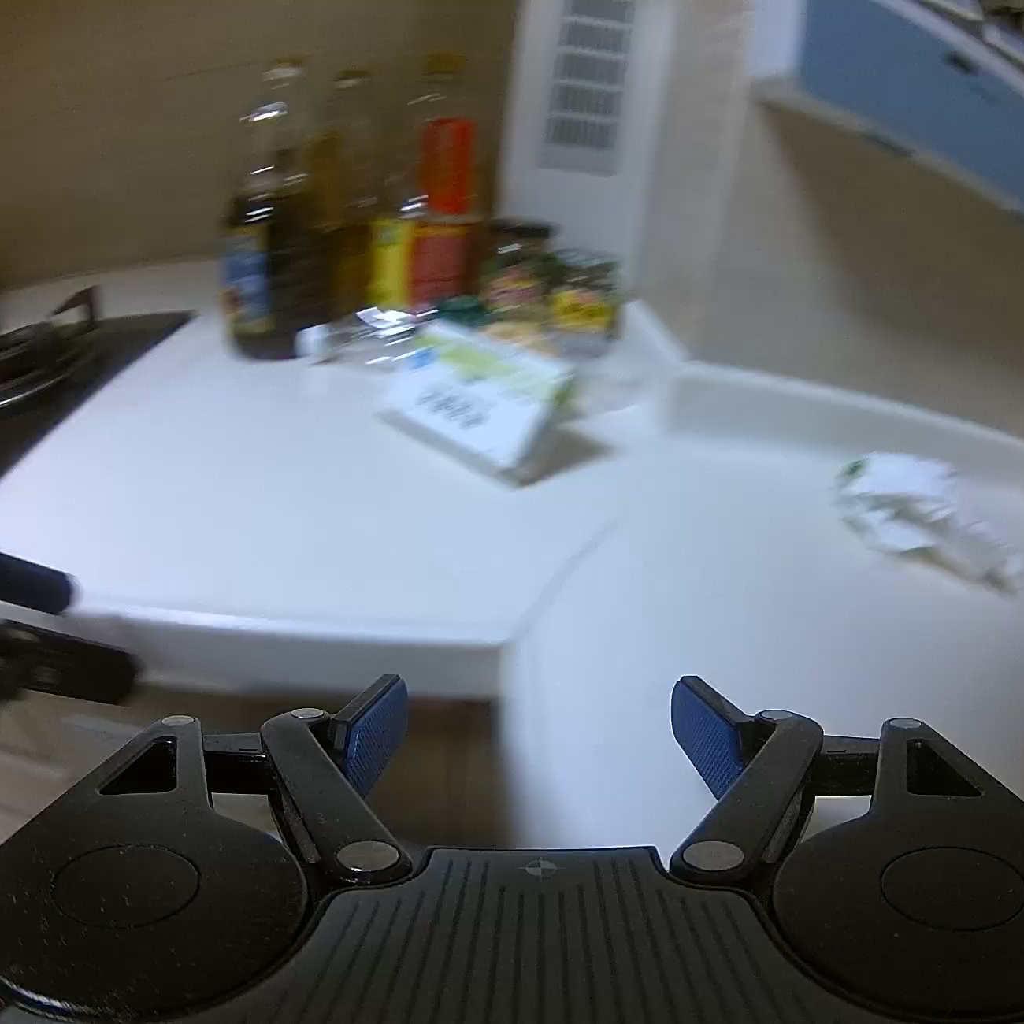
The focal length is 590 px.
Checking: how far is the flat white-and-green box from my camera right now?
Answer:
34.8 centimeters
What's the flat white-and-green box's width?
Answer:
7.9 centimeters
